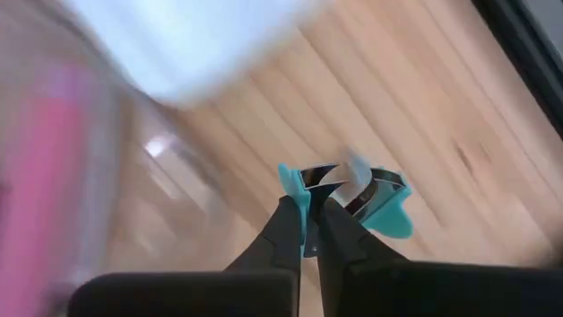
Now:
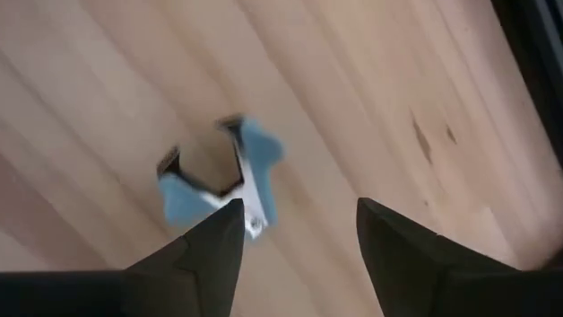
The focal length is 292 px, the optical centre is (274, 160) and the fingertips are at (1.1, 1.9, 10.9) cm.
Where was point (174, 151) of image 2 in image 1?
[317, 174]
